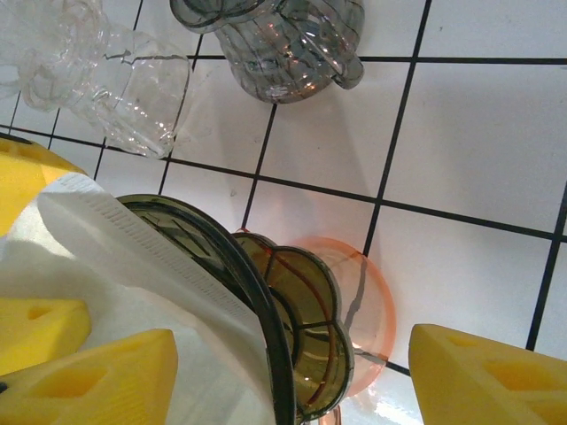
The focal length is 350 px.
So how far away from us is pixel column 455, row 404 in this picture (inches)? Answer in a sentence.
Pixel column 455, row 404 sits 2.7 in from the camera.
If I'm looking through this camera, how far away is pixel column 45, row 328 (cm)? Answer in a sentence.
From where the picture was taken, pixel column 45, row 328 is about 9.9 cm away.
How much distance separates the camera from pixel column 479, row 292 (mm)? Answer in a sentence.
In this image, the depth of pixel column 479, row 292 is roughly 203 mm.
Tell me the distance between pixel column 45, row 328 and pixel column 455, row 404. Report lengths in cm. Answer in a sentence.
The distance separating pixel column 45, row 328 and pixel column 455, row 404 is roughly 10.7 cm.
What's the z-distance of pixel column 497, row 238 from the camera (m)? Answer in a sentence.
Seen from the camera, pixel column 497, row 238 lies at a depth of 0.202 m.
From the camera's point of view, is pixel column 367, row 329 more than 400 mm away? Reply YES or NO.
NO.
